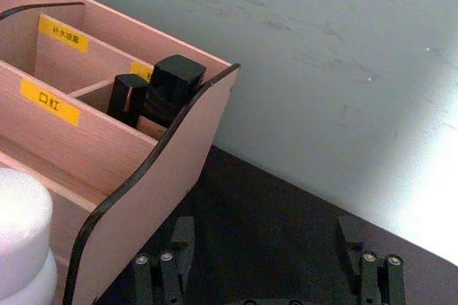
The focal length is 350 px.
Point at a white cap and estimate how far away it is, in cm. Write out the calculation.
Position in the image: (7, 203)
Edges: (8, 168), (8, 295)
Span in the image = 295 - 168 = 127 px
Real span ≈ 3.9 cm
Distance from the camera = focal length × real span / span in the image = 350 × 3.9 / 127 = 10.7 cm
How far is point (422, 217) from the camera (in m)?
0.418
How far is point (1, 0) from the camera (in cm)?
36.6
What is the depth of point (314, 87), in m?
0.401
